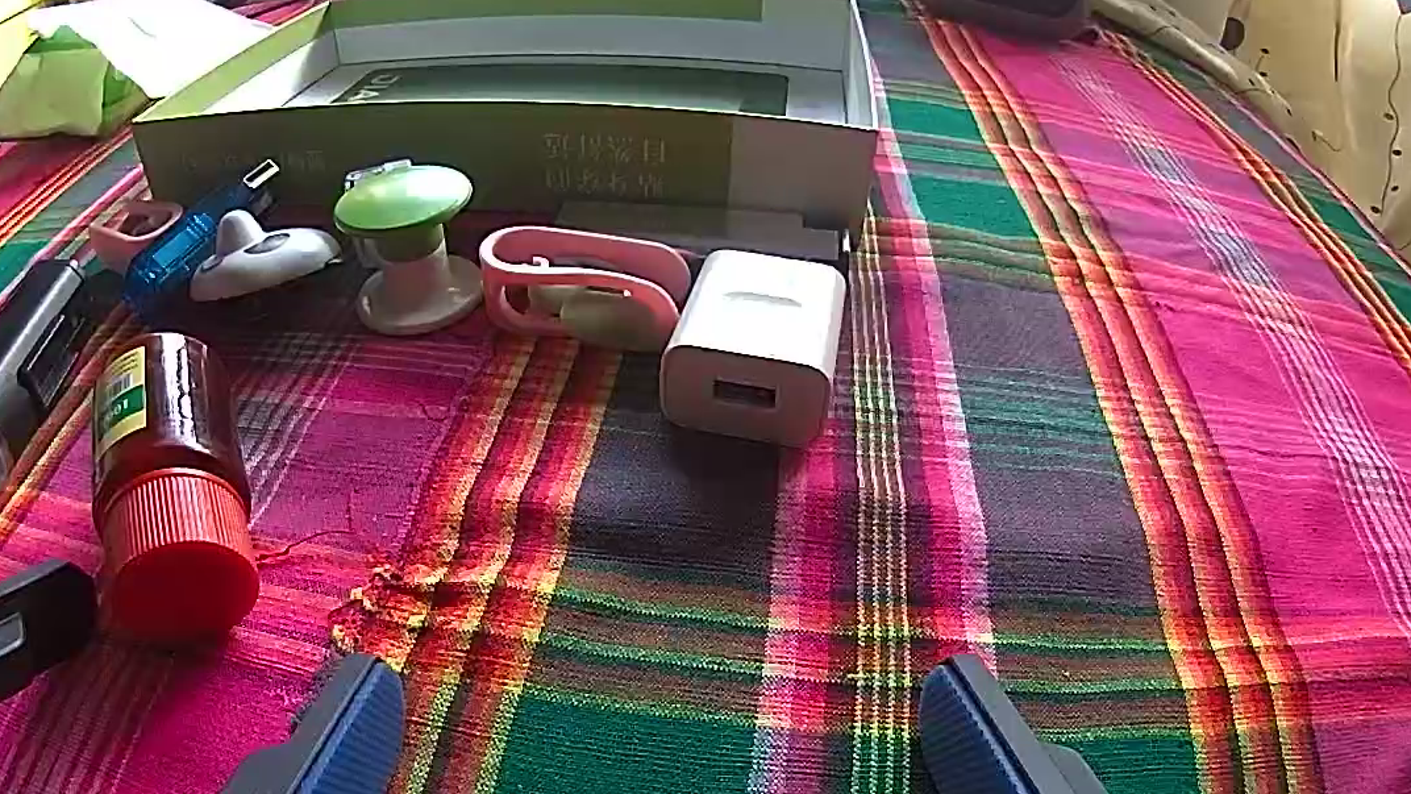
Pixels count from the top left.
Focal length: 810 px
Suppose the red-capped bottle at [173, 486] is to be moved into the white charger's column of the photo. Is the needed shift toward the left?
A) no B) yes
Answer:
A)
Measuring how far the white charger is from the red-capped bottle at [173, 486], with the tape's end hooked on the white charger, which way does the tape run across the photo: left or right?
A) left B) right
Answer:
A)
